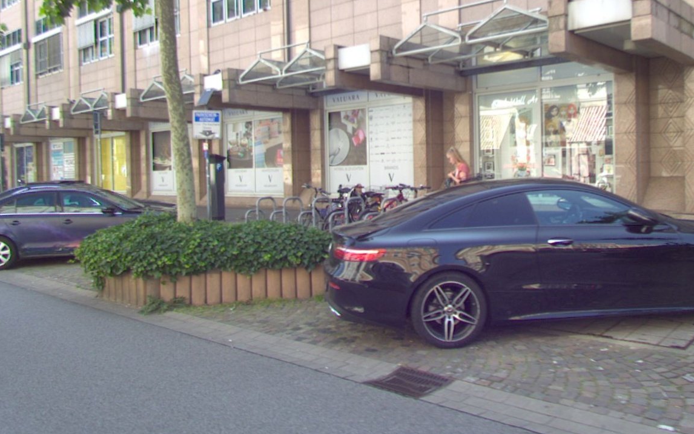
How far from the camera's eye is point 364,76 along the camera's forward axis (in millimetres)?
13921

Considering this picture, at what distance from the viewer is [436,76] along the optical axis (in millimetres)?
13780

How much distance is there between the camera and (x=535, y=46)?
452 inches

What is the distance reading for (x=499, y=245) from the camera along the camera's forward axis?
17.1 ft

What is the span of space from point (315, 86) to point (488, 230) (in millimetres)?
13498

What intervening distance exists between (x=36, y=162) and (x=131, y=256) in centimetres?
3071

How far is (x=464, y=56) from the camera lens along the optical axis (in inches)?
506

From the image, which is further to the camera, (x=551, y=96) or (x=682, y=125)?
(x=551, y=96)

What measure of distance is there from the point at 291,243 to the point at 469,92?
28.0 feet

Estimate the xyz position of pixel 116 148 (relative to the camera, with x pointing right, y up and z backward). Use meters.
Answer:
(-10.91, 3.19, -29.44)

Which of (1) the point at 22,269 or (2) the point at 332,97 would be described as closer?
(1) the point at 22,269

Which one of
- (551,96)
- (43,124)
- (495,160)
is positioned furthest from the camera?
(43,124)

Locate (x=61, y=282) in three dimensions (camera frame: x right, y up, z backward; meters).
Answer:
(-4.52, -0.99, -10.01)

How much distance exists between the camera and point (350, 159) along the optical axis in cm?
1793

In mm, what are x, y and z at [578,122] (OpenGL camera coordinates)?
(5330, 2112, -13482)

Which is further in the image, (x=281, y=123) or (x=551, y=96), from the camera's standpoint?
(x=281, y=123)

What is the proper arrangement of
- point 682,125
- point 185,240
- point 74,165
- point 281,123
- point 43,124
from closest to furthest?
point 185,240
point 682,125
point 281,123
point 43,124
point 74,165

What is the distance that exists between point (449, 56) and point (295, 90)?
207 inches

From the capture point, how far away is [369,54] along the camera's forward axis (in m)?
12.7

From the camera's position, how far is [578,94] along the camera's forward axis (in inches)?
528

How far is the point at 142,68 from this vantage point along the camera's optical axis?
82.3 feet

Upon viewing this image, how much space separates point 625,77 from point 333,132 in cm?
888

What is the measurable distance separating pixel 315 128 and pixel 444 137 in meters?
4.36
